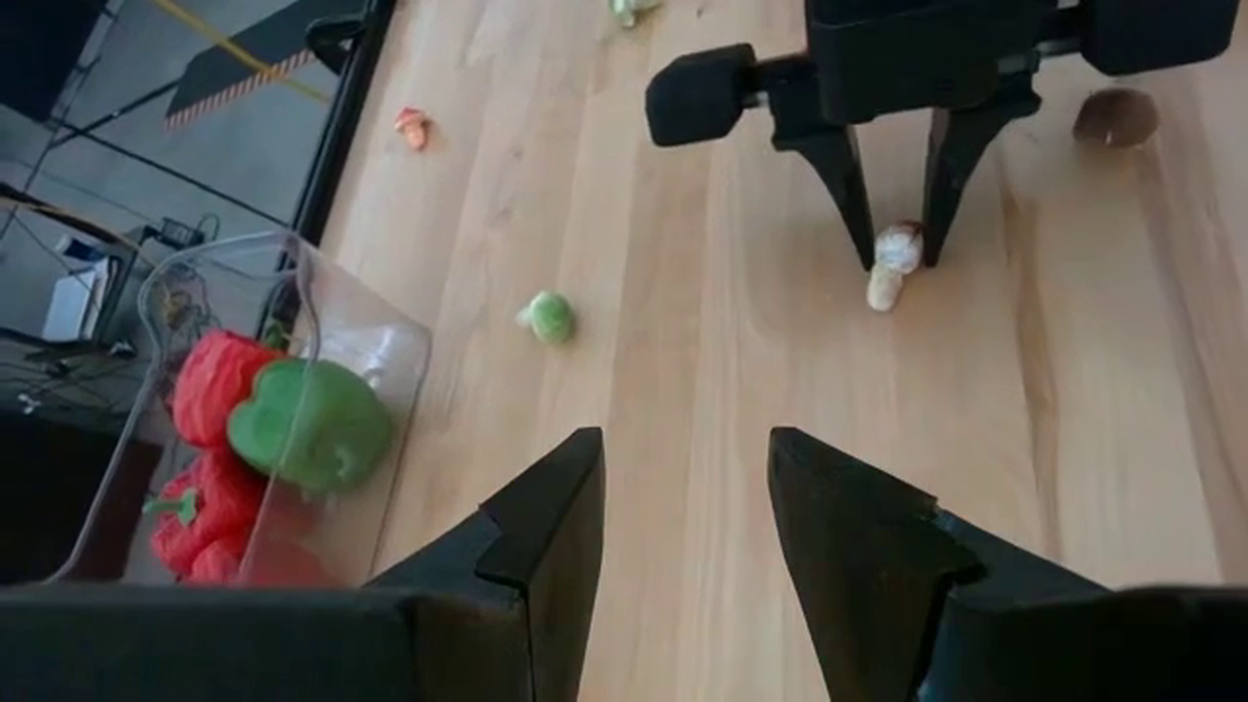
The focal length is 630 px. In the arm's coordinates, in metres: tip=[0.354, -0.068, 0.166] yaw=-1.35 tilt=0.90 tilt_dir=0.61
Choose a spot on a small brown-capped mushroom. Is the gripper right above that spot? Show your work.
Small brown-capped mushroom: at (1116, 123)
Where the gripper would land: (844, 582)
Error right in the image ~ 0.133 m
Error up in the image ~ 0.164 m
Image right, in the arm's axes = (cos(yaw), sin(yaw)) = (cos(-1.35), sin(-1.35)) = (0.219, -0.976)
Image up, in the arm's axes = (-sin(yaw), cos(yaw)) = (0.976, 0.219)
Move = error right * image right + error up * image up = 0.133 * (0.219, -0.976) + 0.164 * (0.976, 0.219) = (0.189, -0.094) m
Target = tip + move = (0.354, -0.068) + (0.189, -0.094) = (0.543, -0.162) m
Distance to move = sqrt(0.189**2 + (-0.094)**2) = 0.211 m
Lined up (within 0.02 m)? 0.211 >= 0.02, so no
